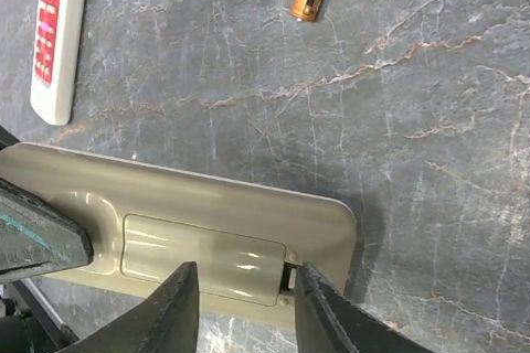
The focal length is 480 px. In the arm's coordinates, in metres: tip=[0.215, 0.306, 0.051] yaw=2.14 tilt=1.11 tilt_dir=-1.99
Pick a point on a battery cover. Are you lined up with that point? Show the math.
Battery cover: pixel (201, 246)
Where the gripper would land if lowered vertically: (262, 269)
Gap right in the image ≈ -0.015 m
Gap up in the image ≈ 0.007 m
Image right, in the arm's axes = (cos(yaw), sin(yaw)) = (cos(2.14), sin(2.14)) = (-0.539, 0.842)
Image up, in the arm's axes = (-sin(yaw), cos(yaw)) = (-0.842, -0.539)
Move = gap right * image right + gap up * image up = -0.015 * (-0.539, 0.842) + 0.007 * (-0.842, -0.539) = (0.002, -0.016) m
Goal = tip + move = (0.215, 0.306) + (0.002, -0.016) = (0.217, 0.290) m
Distance to move = sqrt(0.002^2 + (-0.016)^2) = 0.016 m
Lined up (within 0.02 m)? 0.016 < 0.02, so yes
